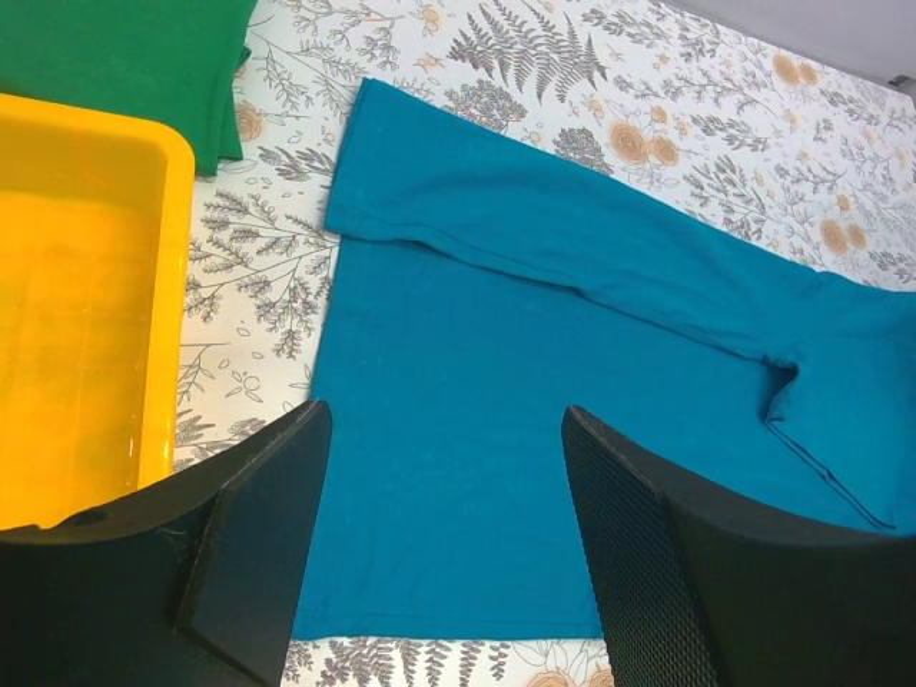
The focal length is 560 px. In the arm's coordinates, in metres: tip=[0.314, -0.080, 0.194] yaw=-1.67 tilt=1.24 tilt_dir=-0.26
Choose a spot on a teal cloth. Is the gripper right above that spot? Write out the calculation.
Teal cloth: pixel (513, 286)
Spot straight below the gripper: (309, 477)
Offset right in the image ~ 0.126 m
Offset up in the image ~ 0.135 m
Image right, in the arm's axes = (cos(yaw), sin(yaw)) = (cos(-1.67), sin(-1.67)) = (-0.099, -0.995)
Image up, in the arm's axes = (-sin(yaw), cos(yaw)) = (0.995, -0.099)
Move = offset right * image right + offset up * image up = 0.126 * (-0.099, -0.995) + 0.135 * (0.995, -0.099) = (0.122, -0.139) m
Target = tip + move = (0.314, -0.080) + (0.122, -0.139) = (0.436, -0.219) m
Distance to move = sqrt(0.122**2 + (-0.139)**2) = 0.185 m
Lined up (within 0.02 m)? 0.185 >= 0.02, so no
